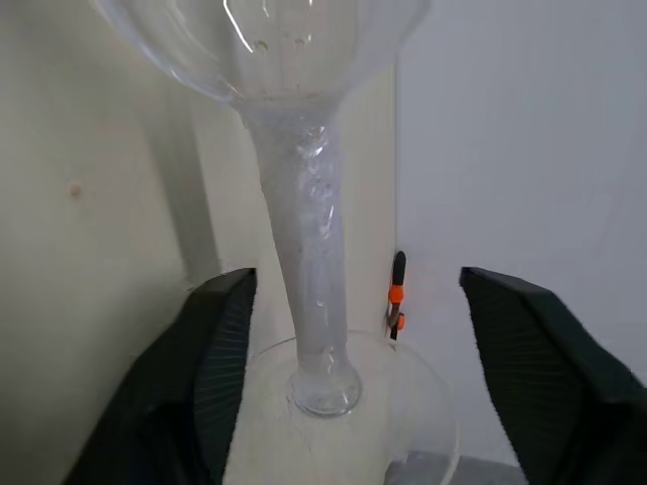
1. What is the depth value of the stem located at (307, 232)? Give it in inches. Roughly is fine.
4 in
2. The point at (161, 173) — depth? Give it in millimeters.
107 mm
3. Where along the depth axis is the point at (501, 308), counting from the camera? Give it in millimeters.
82 mm
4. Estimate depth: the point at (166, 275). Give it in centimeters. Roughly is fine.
11 cm
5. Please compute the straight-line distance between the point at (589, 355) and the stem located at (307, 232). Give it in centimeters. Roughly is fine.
6 cm
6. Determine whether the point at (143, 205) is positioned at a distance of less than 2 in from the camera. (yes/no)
No
